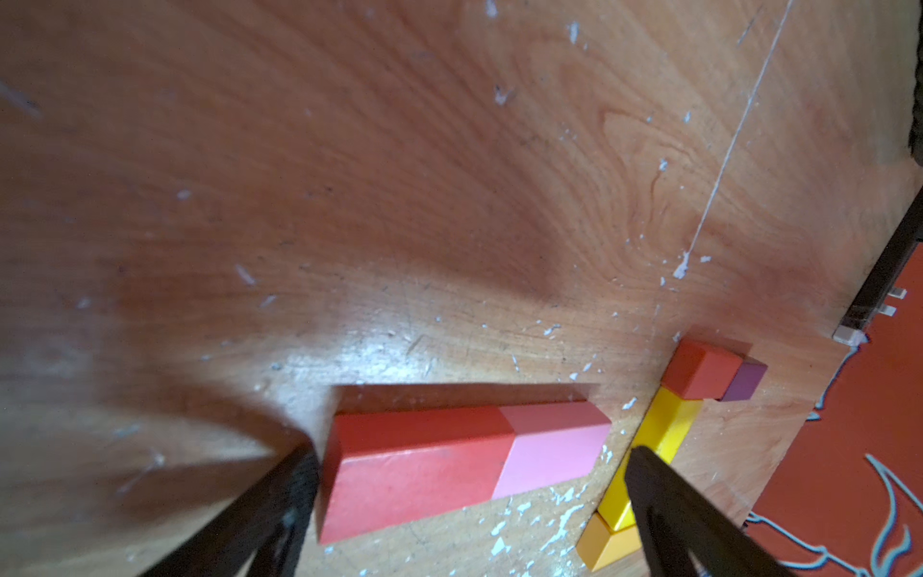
> Seen from the camera, is the motion left or right when the hand shifts sideways from where the magenta block at [562, 431] is to where the longer red block at [408, 465] is?
left
> Taking error as where the robot ended minus where it should be, in image x increasing rightward: if it should be at the small red block at [703, 367] but ended at the longer red block at [408, 465], is the error positive or negative?
negative
> If the gripper moves left in the camera's view, relative to the small red block at [703, 367] is it heading toward it or away from it?
away from it
> Would it be wrong to say the gripper is to the left of the long yellow block at [665, 427] in the wrist camera image?
no
> If the long yellow block at [665, 427] were shoved to the left across the picture, would it head toward the middle or the edge?
the middle
